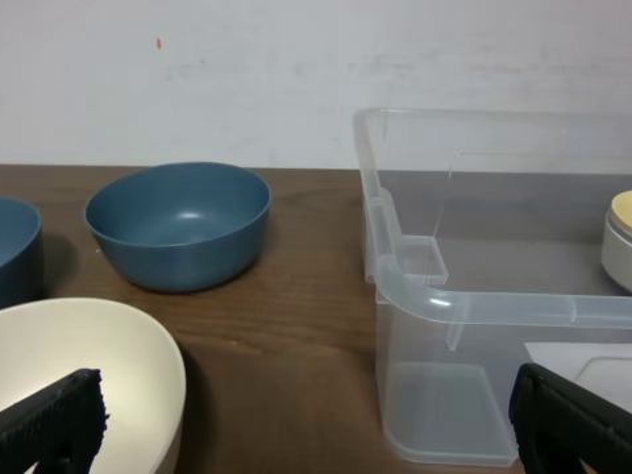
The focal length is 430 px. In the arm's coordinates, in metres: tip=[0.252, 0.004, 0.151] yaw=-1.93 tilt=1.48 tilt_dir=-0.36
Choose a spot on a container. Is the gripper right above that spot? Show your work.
Container: pixel (494, 184)
Going straight down, the gripper lands: below the image
Offset right in the image ≈ 0.189 m
Offset up in the image ≈ 0.311 m
Image right, in the arm's axes = (cos(yaw), sin(yaw)) = (cos(-1.93), sin(-1.93)) = (-0.352, -0.936)
Image up, in the arm's axes = (-sin(yaw), cos(yaw)) = (0.936, -0.352)
Move = offset right · image right + offset up · image up = 0.189 · (-0.352, -0.936) + 0.311 · (0.936, -0.352) = (0.225, -0.286) m
Target = tip + move = (0.252, 0.004) + (0.225, -0.286) = (0.477, -0.282) m
Length of the move = √(0.225² + (-0.286)²) = 0.364 m
Lined up (within 0.02 m)? 0.364 ≥ 0.02, so no
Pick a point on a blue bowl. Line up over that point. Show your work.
Blue bowl: pixel (178, 216)
Going straight down, the gripper lands: below the image
Offset right in the image ≈ -0.129 m
Offset up in the image ≈ 0.348 m
Image right, in the arm's axes = (cos(yaw), sin(yaw)) = (cos(-1.93), sin(-1.93)) = (-0.352, -0.936)
Image up, in the arm's axes = (-sin(yaw), cos(yaw)) = (0.936, -0.352)
Move = offset right · image right + offset up · image up = -0.129 · (-0.352, -0.936) + 0.348 · (0.936, -0.352) = (0.371, -0.002) m
Target = tip + move = (0.252, 0.004) + (0.371, -0.002) = (0.623, 0.002) m
Length of the move = √(0.371² + (-0.002)²) = 0.371 m
Lined up to begin with (within 0.02 m)? 0.371 ≥ 0.02, so no
